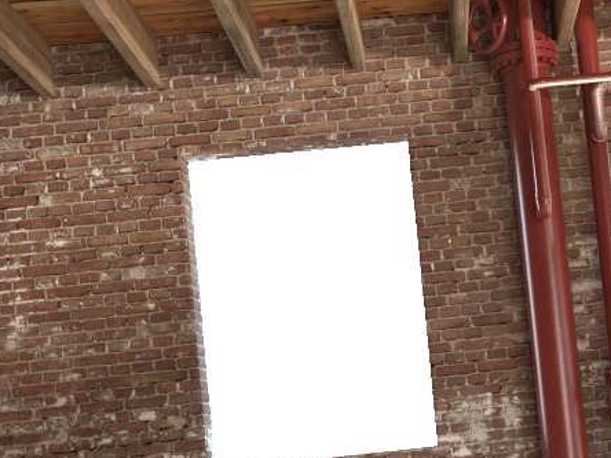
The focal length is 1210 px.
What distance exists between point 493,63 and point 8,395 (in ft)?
10.7

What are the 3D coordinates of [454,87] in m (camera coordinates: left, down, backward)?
(-0.86, -0.82, -7.10)

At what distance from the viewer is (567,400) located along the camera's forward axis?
21.1 feet

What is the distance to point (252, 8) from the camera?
6970mm

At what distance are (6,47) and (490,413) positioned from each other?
3187 mm

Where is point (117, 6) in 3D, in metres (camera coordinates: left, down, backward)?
(0.92, -1.10, -6.49)

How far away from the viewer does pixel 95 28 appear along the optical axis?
7141 mm

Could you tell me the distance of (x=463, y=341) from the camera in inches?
270

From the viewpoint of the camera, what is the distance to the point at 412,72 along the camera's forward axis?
23.4 ft

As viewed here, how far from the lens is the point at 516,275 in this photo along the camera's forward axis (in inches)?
271

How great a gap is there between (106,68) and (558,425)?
3280mm

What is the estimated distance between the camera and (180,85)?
7275 mm

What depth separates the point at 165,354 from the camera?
705cm

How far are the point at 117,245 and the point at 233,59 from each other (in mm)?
1246

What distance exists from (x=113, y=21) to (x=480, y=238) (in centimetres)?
227

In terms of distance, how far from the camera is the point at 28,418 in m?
7.08

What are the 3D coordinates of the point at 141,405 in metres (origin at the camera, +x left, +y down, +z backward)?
(0.91, 0.99, -7.02)

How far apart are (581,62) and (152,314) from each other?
9.20ft
